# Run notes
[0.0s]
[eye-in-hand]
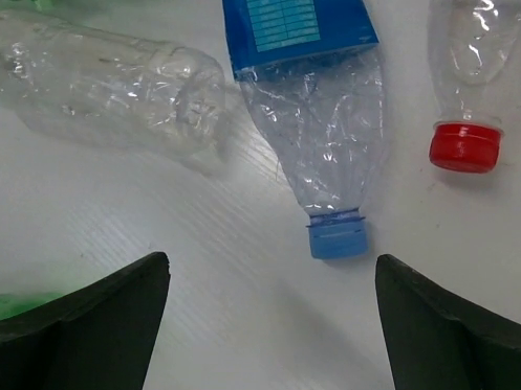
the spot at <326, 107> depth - 9.1 in
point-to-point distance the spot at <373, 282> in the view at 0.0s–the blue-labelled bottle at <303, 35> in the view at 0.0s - 5.5 in
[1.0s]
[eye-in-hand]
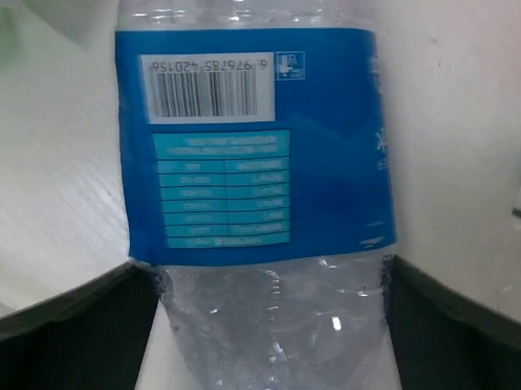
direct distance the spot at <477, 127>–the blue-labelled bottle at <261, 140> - 2.9 in
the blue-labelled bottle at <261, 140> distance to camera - 4.6 in
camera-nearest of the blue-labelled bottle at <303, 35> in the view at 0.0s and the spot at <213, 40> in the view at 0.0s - the blue-labelled bottle at <303, 35> in the view at 0.0s
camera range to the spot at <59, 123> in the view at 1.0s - 6.3 in
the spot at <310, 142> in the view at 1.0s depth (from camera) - 4.7 in
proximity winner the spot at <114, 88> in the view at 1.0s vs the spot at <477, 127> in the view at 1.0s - the spot at <477, 127> in the view at 1.0s
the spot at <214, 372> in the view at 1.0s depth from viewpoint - 5.8 in
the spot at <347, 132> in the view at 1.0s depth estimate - 4.7 in
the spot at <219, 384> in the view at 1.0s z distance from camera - 5.9 in
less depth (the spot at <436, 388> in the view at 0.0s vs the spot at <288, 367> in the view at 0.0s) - the spot at <436, 388> in the view at 0.0s
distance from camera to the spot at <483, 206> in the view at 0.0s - 8.7 in
